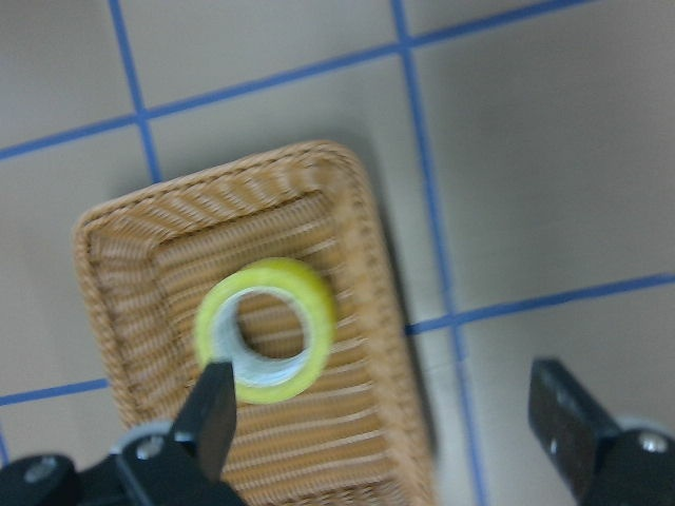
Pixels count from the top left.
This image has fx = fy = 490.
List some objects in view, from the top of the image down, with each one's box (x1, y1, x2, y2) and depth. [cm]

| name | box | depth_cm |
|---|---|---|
| brown wicker basket | [75, 141, 436, 505] | 44.6 |
| yellow tape roll | [195, 258, 336, 404] | 40.6 |

